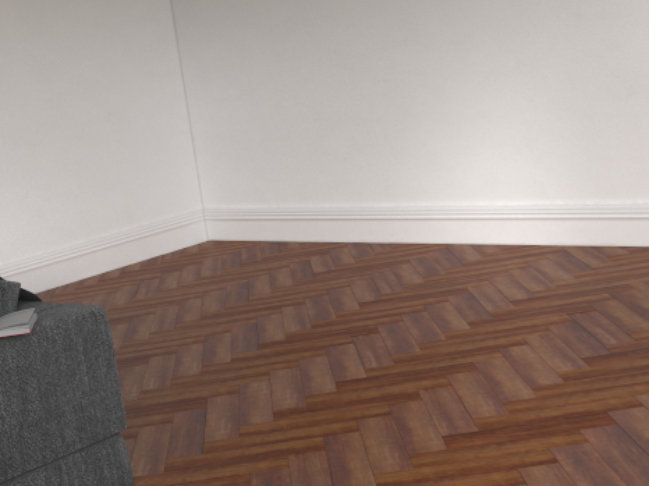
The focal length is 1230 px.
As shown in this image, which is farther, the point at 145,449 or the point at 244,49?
the point at 244,49

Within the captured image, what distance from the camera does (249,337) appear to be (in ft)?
20.1

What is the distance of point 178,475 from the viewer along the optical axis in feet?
14.1

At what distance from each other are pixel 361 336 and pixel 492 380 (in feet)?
3.51

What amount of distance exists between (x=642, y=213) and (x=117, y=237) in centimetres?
364

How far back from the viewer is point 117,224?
867 cm

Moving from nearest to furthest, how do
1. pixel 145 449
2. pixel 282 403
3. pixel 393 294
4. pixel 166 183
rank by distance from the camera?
pixel 145 449 < pixel 282 403 < pixel 393 294 < pixel 166 183

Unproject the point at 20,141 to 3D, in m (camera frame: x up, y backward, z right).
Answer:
(0.67, -8.04, -2.02)

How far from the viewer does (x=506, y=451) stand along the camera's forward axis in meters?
4.14

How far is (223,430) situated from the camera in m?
4.74

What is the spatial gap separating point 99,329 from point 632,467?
1760 millimetres

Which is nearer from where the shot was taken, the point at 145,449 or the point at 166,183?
the point at 145,449

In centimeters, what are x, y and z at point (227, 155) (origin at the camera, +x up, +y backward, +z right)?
(64, -899, -71)

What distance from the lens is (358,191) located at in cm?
825

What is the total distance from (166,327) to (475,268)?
1.77 meters

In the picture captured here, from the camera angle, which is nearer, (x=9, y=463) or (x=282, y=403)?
(x=9, y=463)

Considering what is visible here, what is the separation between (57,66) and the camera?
8265mm

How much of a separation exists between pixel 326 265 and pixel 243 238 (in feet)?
4.90

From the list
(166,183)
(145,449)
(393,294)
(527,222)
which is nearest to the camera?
(145,449)

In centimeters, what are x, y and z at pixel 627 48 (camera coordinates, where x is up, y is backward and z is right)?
(106, -678, 163)

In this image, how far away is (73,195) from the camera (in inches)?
330

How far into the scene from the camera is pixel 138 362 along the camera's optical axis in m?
5.94

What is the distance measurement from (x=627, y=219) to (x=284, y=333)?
7.03ft
